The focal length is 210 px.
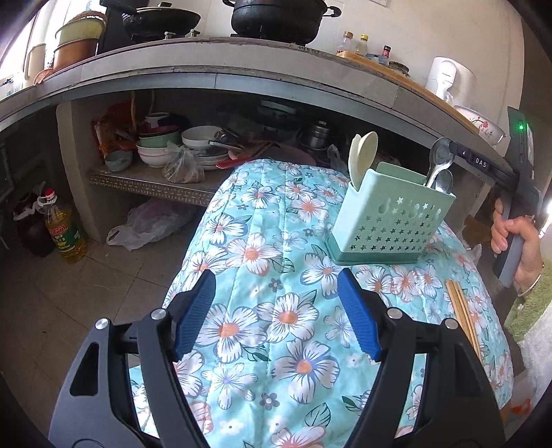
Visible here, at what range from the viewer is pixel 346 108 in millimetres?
391

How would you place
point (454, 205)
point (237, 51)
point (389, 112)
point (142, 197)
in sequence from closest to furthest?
point (237, 51) < point (389, 112) < point (454, 205) < point (142, 197)

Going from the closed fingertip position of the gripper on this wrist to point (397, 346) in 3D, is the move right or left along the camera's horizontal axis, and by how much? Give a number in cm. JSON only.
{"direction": "right", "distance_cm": 4.1}

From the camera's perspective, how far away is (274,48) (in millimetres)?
300

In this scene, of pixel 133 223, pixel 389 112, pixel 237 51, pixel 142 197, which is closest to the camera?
pixel 237 51

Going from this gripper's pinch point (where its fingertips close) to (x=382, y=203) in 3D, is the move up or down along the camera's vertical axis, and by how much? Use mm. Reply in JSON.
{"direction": "up", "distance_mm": 54}

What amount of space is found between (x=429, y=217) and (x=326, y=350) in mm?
246

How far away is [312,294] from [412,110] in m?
0.418

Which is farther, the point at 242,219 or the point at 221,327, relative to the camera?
the point at 242,219

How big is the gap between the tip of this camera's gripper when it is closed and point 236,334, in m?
0.103

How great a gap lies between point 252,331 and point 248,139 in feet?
2.173

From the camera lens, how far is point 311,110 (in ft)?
2.596

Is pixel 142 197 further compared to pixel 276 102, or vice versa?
pixel 142 197

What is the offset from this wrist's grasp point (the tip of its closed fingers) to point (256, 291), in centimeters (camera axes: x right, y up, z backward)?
(-2.3, -4.6, -9.5)

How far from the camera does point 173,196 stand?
1.999 ft

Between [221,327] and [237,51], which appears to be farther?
[237,51]

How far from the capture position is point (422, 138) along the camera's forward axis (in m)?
0.401

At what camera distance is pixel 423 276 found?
282 millimetres

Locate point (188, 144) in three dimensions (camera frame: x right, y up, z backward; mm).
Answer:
(-287, 243, -616)

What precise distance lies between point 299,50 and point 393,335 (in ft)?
1.404

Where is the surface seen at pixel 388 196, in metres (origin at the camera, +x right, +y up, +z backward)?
(0.136, 0.028, -0.234)

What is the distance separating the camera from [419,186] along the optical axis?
23.1 cm

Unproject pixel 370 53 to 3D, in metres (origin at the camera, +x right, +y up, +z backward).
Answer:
(0.412, 0.733, -0.652)

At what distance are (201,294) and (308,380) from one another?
142 mm

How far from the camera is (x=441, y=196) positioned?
0.809 feet

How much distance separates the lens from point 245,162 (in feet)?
1.741

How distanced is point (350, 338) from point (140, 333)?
0.211 meters
